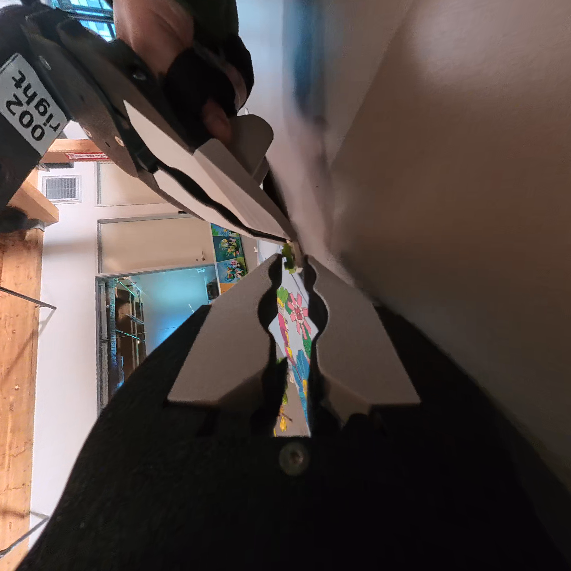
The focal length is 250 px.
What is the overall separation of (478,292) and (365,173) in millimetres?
64

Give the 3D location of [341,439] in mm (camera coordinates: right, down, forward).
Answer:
(12, 32, 53)

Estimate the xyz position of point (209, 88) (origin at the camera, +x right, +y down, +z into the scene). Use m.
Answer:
(-0.041, -0.107, 0.138)

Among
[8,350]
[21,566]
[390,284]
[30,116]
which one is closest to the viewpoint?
[21,566]

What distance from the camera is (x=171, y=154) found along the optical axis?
0.429ft

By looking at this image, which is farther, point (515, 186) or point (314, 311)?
point (314, 311)

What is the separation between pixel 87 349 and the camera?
11.461 feet

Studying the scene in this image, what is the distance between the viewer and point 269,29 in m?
0.19

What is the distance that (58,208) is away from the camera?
4.00 meters

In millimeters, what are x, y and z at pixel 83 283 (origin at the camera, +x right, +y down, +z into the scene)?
(-2911, -32, 3743)

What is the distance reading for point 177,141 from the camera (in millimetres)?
120

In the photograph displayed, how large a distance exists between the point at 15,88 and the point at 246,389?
19.0cm

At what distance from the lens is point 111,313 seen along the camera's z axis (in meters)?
3.78

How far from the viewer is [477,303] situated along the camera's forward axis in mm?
66

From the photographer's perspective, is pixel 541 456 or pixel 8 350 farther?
pixel 8 350

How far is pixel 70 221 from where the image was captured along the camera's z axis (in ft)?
13.04

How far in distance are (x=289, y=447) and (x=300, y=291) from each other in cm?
13.6

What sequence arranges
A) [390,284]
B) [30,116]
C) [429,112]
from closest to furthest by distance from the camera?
[429,112] → [390,284] → [30,116]

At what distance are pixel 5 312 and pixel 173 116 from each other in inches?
189.16

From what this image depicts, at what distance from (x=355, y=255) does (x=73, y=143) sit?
13.339ft

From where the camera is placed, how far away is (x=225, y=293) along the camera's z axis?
102mm

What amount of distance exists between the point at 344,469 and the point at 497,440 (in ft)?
0.12
